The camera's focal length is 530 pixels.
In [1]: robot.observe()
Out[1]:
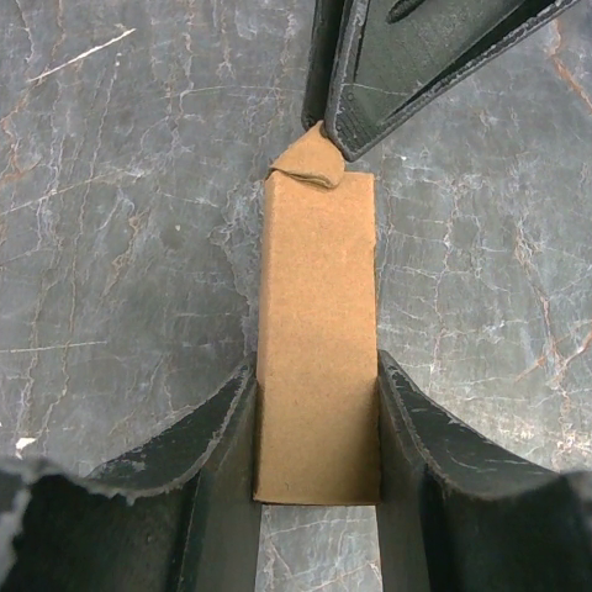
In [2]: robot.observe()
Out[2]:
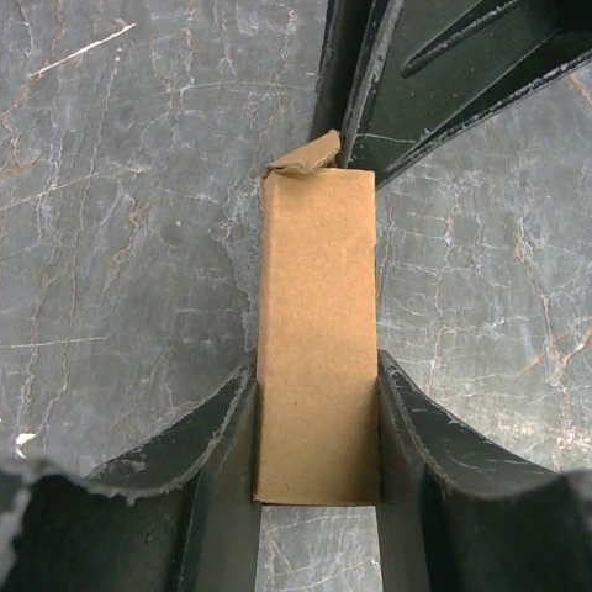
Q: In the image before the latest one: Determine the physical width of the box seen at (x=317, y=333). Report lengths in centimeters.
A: About 2.7 centimeters.
